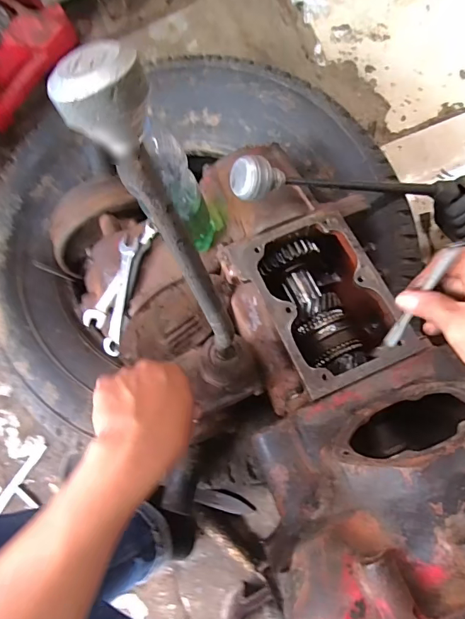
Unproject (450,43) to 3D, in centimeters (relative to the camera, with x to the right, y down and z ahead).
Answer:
(42.4, -52.0, 82.6)

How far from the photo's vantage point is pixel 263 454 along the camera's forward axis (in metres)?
0.476

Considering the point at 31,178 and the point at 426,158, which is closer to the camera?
the point at 31,178

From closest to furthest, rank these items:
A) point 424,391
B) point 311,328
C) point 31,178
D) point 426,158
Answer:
1. point 424,391
2. point 311,328
3. point 31,178
4. point 426,158

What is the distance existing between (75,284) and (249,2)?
2.133 feet

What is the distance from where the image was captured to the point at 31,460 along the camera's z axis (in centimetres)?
80.3

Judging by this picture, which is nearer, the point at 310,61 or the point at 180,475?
the point at 180,475

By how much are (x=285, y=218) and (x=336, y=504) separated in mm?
333

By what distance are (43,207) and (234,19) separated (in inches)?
21.09

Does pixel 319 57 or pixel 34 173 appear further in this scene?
pixel 319 57

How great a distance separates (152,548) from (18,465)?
0.377 meters

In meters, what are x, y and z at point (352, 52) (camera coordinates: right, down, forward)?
(0.240, -0.514, 0.846)

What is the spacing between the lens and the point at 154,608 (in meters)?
0.729

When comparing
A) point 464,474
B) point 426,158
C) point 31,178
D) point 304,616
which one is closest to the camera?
point 304,616

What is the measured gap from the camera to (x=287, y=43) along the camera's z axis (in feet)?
2.783

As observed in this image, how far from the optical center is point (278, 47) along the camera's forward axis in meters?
0.850

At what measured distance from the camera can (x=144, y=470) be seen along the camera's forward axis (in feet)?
1.037

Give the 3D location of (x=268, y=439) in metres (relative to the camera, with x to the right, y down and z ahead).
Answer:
(0.040, 0.146, 0.476)

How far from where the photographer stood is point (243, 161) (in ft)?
1.503

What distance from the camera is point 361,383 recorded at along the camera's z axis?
0.458 m

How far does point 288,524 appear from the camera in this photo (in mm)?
449

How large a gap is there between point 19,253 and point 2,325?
0.404 feet

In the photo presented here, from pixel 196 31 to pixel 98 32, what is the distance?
0.213 metres
